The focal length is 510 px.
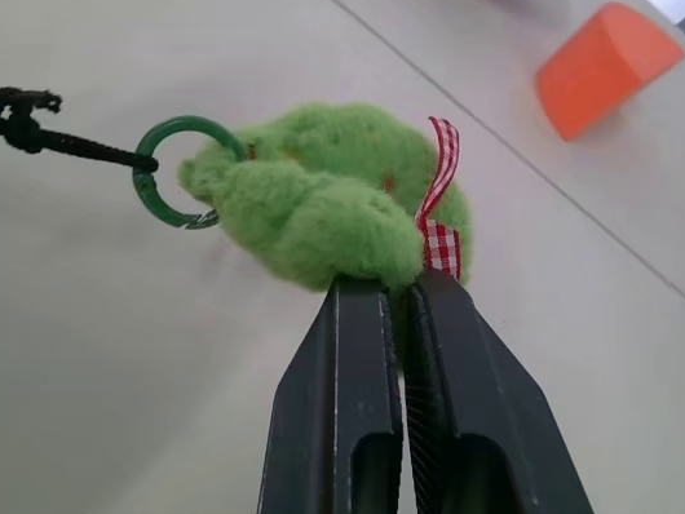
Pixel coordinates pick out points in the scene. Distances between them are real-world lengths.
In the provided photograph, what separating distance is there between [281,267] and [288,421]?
0.03m

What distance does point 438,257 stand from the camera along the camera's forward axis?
0.10 meters

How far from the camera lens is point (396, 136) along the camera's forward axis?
0.11m

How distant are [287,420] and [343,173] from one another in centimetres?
6.0

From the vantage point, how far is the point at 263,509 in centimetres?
5.5

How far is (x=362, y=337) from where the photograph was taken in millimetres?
70

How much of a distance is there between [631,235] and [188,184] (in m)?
0.29

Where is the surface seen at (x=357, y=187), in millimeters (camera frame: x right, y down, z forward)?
(3, -12, 91)

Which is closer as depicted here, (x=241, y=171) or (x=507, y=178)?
(x=241, y=171)

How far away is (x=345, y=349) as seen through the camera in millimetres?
68

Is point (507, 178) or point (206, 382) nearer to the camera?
point (206, 382)

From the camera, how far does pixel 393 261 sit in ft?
0.28

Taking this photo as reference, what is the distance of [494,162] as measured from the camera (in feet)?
0.90

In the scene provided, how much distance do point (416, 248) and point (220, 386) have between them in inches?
3.16

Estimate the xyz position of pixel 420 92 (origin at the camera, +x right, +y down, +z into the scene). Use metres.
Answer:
(0.041, -0.086, 0.264)

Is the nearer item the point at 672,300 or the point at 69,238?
the point at 69,238

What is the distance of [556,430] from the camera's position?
0.06m
